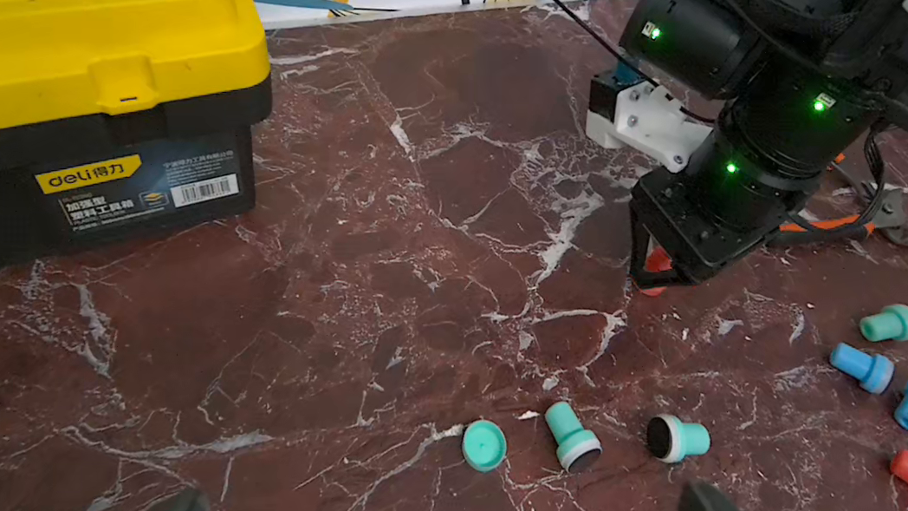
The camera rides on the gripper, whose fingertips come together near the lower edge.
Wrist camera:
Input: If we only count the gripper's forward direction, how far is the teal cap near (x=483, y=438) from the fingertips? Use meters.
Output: 0.193
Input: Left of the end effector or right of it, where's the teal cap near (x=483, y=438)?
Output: right
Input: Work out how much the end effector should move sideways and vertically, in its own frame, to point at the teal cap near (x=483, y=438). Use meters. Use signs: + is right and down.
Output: [0.024, 0.211]
